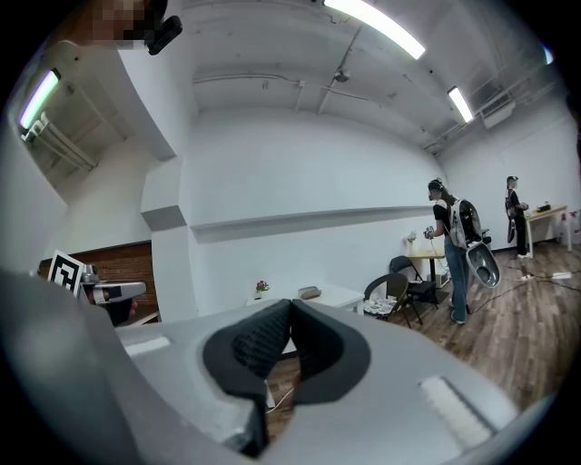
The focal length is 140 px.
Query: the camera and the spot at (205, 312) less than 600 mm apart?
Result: no
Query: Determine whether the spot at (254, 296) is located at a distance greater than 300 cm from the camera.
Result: no
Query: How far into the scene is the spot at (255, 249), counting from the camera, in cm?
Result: approximately 130.8 cm
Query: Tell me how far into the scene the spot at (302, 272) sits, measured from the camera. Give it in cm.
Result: approximately 136.9 cm
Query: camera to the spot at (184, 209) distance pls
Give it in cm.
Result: approximately 100.8 cm
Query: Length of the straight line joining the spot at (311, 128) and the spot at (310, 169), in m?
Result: approximately 0.717 m
